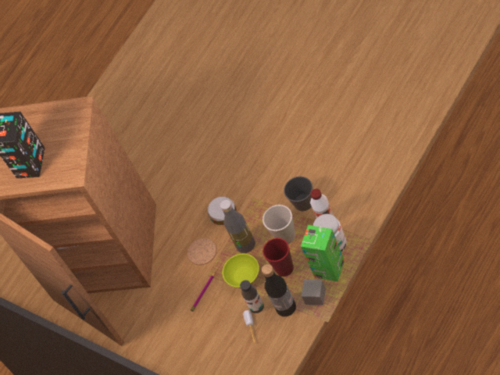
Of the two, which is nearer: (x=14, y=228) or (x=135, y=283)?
(x=14, y=228)

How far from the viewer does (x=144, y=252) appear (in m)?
3.991

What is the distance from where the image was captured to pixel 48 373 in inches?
168.17

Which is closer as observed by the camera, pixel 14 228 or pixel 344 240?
pixel 14 228

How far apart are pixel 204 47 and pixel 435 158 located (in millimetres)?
1094

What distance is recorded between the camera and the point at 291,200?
395.2cm

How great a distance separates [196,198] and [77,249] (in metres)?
0.413

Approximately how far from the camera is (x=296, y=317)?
3.835 metres

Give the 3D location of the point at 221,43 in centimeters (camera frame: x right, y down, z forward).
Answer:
(-9.3, -47.1, 443.3)

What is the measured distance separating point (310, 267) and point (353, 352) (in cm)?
96.4

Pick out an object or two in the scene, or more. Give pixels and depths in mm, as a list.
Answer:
- bottle (237, 228): 3873 mm
- box (323, 253): 3729 mm

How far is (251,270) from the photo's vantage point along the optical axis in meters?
3.947

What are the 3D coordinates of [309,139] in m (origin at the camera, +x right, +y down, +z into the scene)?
(0.183, -0.147, 4.146)

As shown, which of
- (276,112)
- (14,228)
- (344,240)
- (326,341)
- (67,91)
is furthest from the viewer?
(67,91)

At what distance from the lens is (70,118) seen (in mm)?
3671

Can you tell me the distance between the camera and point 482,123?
5.079 m

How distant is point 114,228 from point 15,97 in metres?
2.131

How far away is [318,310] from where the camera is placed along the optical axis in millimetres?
3829
